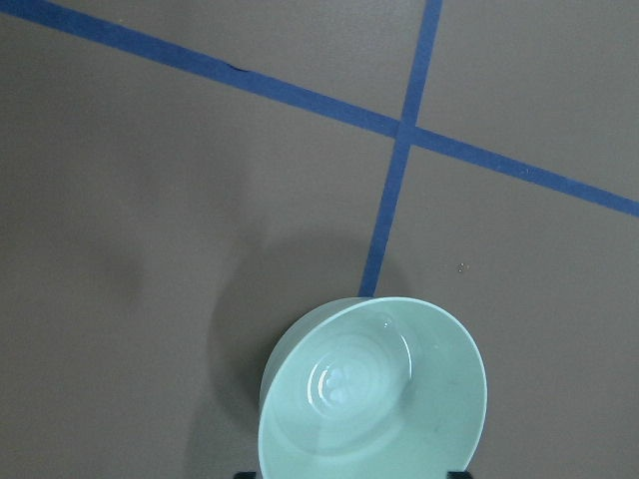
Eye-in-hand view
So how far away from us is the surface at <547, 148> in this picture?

I'd say 28.5 centimetres.

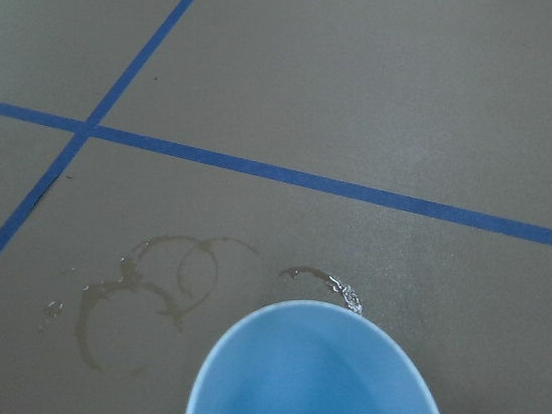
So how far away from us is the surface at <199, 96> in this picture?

I'd say 30.8 centimetres.

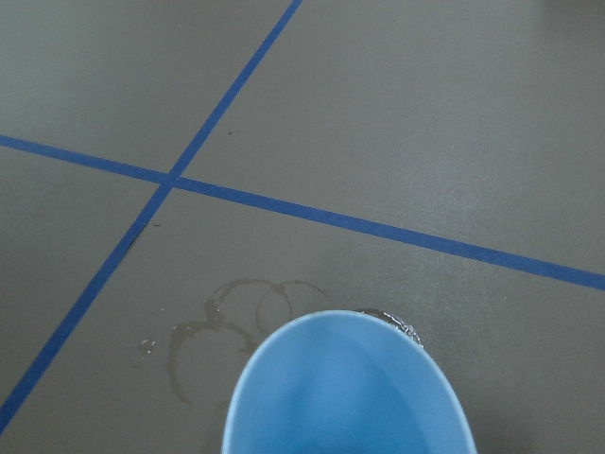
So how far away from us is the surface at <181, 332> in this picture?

I'd say 24.3 centimetres.

